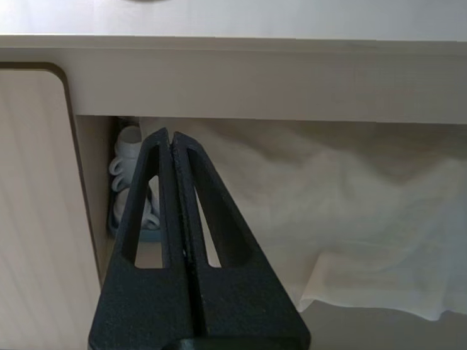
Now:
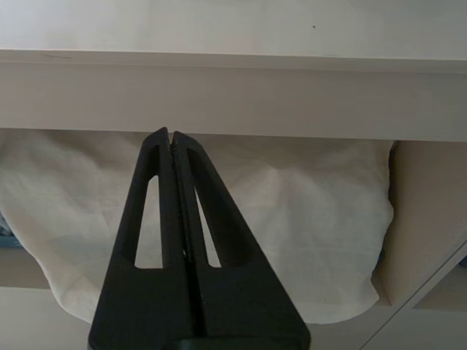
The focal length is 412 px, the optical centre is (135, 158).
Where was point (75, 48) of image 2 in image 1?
[380, 37]
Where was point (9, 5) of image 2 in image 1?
out of view
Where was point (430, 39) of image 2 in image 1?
out of view
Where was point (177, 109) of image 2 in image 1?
[453, 99]
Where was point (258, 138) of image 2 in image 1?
[430, 130]
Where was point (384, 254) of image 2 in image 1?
out of view
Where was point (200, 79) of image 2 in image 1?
out of view
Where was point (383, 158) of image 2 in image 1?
out of view
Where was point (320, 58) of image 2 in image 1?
out of view
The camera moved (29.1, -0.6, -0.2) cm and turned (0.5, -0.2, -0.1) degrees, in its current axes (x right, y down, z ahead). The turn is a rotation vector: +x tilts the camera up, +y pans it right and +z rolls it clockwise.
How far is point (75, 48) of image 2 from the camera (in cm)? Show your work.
Match in image 1: (380, 37)
Lens distortion: small
With the camera's turn undone = (380, 37) rotated by (-0.5, 0.2, 0.1) degrees = (382, 41)
Disparity in x = 382 − 75 = 307 px
Pixels from centre = 382 − 135 = 247 px
Depth = (focal length × move right − pixels from centre × move ahead) / disparity = (412 × 29.1 − 247 × (-0.2)) / 307 = (11989.2 − (-49.4)) / 307 = 12038.6 / 307 = 39.2 cm
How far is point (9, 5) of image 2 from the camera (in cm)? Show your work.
Match in image 1: out of view, so can't triangulate
Estimated depth ≈ 46.0 cm
